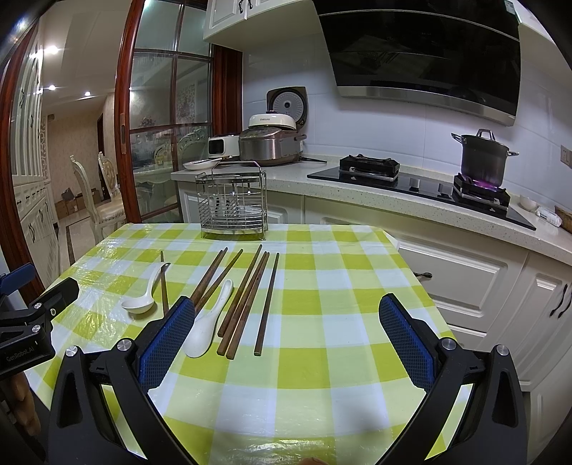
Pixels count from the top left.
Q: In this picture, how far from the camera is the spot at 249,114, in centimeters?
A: 132.0 centimeters
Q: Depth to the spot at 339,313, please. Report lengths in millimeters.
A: 293 millimeters
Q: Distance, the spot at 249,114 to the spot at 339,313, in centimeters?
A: 142.6 centimeters
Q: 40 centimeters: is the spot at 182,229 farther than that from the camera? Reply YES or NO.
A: YES
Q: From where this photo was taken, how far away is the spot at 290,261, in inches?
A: 16.6 inches
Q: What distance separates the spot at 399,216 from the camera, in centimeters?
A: 53.3 centimeters
